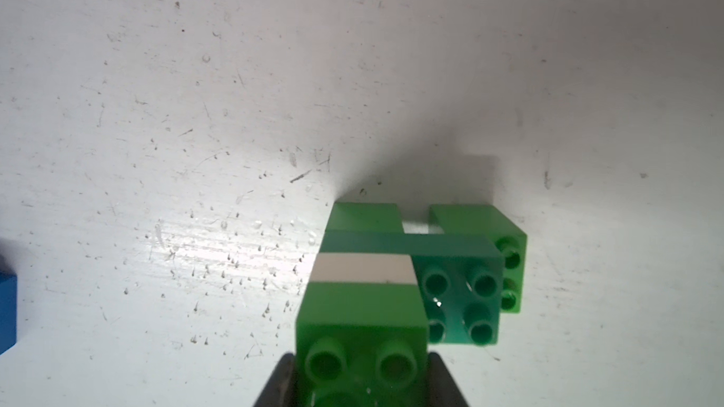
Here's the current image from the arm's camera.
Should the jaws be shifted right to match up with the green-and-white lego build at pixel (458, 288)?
yes
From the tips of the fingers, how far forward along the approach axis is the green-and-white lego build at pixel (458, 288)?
about 31 millimeters
